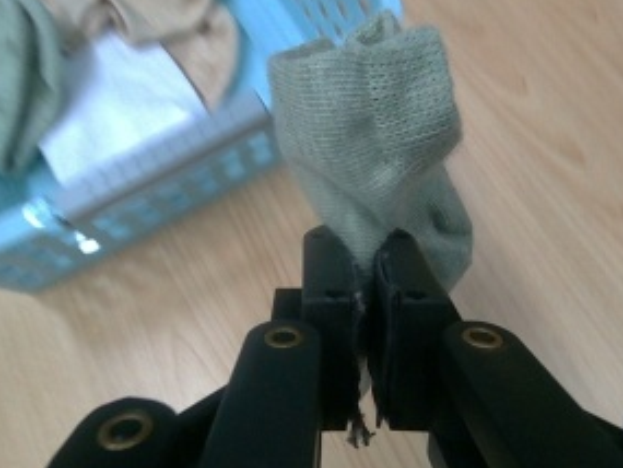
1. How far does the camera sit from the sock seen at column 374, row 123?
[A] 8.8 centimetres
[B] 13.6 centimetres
[A] 8.8 centimetres
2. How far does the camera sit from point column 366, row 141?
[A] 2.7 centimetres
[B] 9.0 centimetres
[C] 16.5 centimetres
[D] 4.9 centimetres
[B] 9.0 centimetres
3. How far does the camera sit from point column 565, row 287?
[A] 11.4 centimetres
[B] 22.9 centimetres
[B] 22.9 centimetres
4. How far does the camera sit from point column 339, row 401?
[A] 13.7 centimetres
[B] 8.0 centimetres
[B] 8.0 centimetres
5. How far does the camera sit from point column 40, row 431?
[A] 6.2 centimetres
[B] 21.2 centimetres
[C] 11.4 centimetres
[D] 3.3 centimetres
[B] 21.2 centimetres
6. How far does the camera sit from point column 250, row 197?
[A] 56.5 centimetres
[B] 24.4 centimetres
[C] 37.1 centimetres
[B] 24.4 centimetres
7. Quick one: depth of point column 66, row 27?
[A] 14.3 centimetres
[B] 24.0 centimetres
[B] 24.0 centimetres
